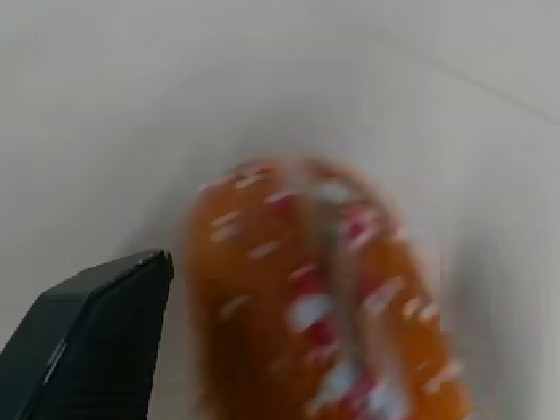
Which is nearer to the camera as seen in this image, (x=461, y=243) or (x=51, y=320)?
(x=51, y=320)

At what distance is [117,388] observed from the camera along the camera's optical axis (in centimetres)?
7.8

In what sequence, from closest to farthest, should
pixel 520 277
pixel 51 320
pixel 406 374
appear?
pixel 51 320 → pixel 406 374 → pixel 520 277

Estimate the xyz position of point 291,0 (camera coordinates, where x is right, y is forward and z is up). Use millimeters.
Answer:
(4, 195, 65)

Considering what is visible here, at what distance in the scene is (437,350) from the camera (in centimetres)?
11.3

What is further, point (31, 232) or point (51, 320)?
point (31, 232)

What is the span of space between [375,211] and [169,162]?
56 mm

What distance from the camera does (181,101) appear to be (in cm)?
16.4

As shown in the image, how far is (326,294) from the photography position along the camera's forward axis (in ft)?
0.360

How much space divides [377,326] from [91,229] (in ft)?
0.217

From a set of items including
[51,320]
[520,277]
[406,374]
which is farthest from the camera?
[520,277]

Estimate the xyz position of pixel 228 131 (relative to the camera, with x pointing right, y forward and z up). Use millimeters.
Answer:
(-13, 161, 20)

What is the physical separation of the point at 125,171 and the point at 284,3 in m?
0.080

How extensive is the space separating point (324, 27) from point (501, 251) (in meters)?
0.086

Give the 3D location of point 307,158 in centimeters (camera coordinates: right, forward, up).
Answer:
(0.7, 16.0, 1.3)

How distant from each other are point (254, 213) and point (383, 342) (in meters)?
0.033

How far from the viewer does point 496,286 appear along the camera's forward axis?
0.148 metres

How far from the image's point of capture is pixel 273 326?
4.23 inches

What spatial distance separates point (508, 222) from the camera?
0.529 ft

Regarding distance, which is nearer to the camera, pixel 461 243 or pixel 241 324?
pixel 241 324

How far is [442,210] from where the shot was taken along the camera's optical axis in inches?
6.28

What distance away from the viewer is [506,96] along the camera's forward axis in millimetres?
191

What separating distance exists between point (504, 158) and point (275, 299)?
0.319 feet
